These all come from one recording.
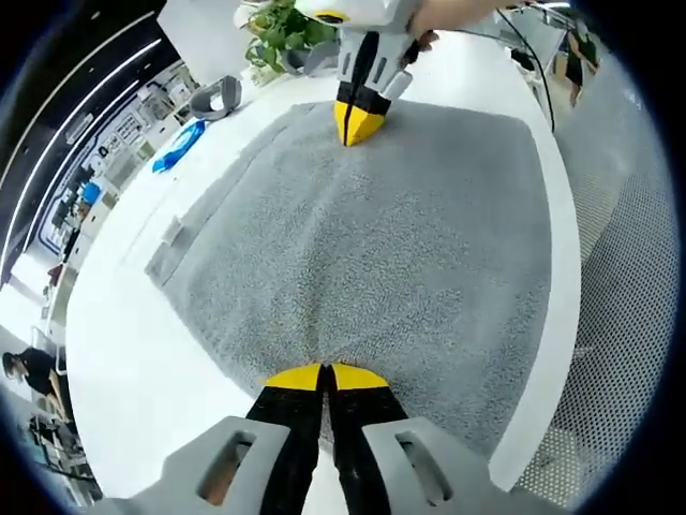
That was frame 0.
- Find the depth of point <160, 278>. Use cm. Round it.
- ~21 cm
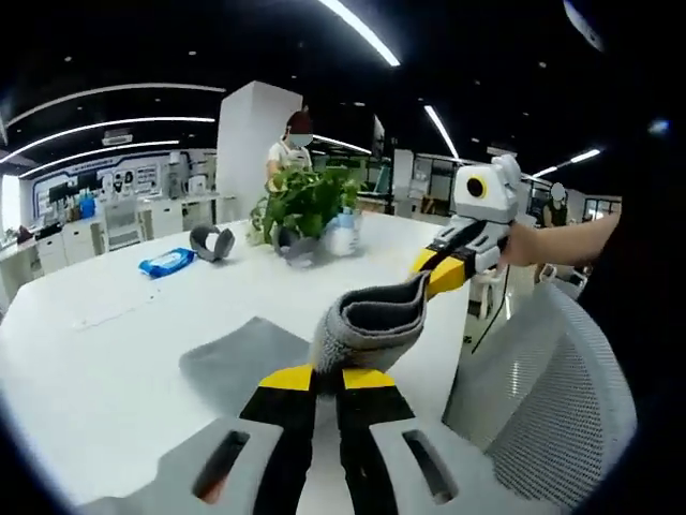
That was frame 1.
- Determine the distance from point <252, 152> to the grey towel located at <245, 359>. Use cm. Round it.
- ~335 cm
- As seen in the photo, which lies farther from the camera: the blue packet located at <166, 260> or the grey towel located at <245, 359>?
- the blue packet
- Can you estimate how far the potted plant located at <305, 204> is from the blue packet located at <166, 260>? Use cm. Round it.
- ~47 cm
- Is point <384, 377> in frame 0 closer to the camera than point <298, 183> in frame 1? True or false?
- true
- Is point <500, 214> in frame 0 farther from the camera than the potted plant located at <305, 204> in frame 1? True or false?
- false
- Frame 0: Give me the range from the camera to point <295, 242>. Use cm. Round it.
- ~17 cm
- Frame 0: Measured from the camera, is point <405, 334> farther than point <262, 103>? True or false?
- false
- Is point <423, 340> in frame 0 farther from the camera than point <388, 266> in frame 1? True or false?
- false
